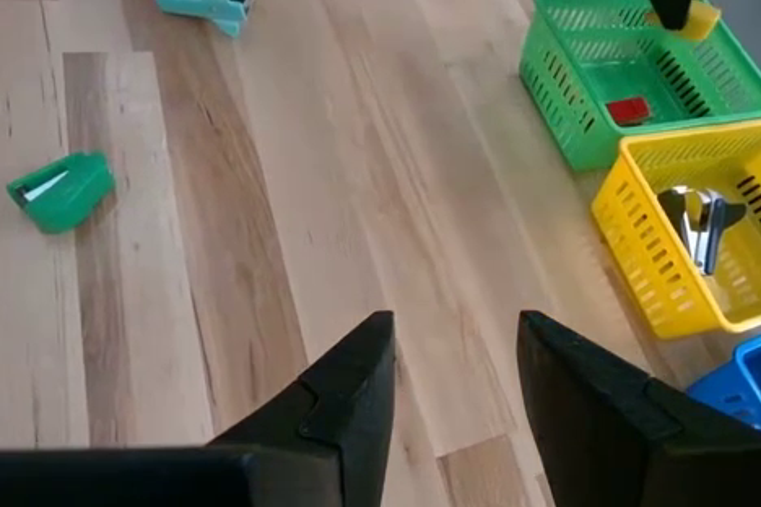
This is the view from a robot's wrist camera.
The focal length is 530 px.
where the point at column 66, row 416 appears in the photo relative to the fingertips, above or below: below
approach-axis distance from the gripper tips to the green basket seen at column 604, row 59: 32.6 centimeters
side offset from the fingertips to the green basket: 13.4 centimeters to the right
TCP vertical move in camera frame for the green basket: up
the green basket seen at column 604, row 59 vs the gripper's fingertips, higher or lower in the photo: higher
